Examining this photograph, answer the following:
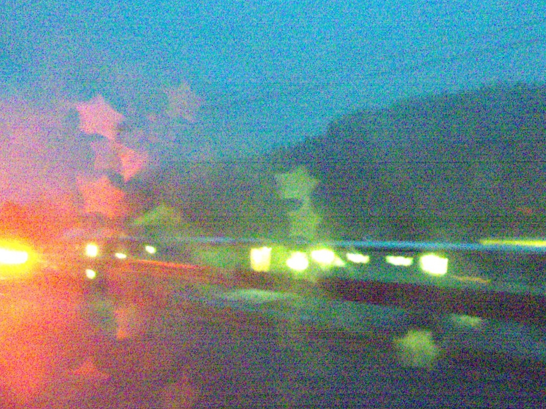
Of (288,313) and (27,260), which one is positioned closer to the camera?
(27,260)

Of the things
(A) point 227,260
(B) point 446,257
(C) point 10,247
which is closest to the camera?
(C) point 10,247

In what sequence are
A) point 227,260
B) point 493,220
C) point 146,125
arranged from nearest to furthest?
point 146,125
point 493,220
point 227,260

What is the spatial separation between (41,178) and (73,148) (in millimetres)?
512

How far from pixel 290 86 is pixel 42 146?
2.04 metres

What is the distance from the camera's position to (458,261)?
105 feet

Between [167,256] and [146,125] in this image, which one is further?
[167,256]

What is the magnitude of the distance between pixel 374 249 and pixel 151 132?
118ft

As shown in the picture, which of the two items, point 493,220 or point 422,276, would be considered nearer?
point 493,220

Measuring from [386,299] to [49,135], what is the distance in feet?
114

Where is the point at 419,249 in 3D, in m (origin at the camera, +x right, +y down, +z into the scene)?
(10.54, 3.17, 35.38)

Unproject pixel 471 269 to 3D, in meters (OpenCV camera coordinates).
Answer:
(12.81, 4.08, 31.42)

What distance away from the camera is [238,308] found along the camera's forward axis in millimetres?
26919

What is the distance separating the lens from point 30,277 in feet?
32.2

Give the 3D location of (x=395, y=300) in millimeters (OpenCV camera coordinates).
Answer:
(8907, 6801, 35936)

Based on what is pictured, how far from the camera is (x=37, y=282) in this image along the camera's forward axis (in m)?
9.94

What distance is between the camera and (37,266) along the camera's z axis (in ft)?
32.6

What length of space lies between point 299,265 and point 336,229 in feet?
15.6

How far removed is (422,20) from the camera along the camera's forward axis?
50.2 inches

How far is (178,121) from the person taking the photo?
2.89 m

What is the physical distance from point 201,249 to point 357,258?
48.4ft

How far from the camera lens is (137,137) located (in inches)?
129

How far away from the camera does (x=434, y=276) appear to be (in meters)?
33.6
